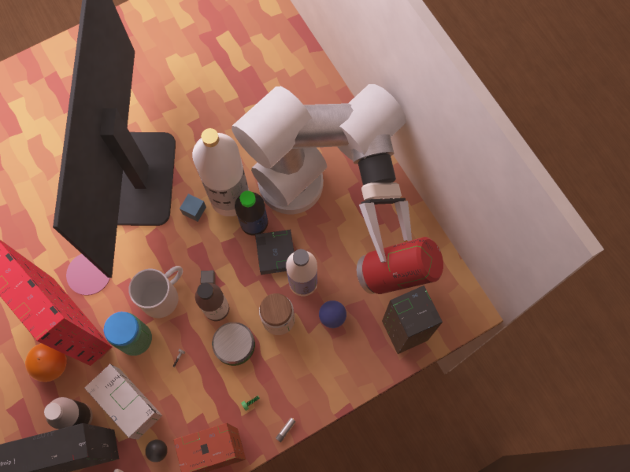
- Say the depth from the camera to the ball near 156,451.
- 1.42 m from the camera.
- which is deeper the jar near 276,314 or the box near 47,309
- That would be the jar.
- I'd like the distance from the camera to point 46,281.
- Close to 1.42 m.
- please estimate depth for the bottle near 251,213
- 1.48 m from the camera.
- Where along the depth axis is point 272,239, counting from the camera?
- The depth is 1.56 m.
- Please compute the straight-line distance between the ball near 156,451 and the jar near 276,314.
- 0.35 m or so.
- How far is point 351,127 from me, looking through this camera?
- It's roughly 1.40 m from the lens.
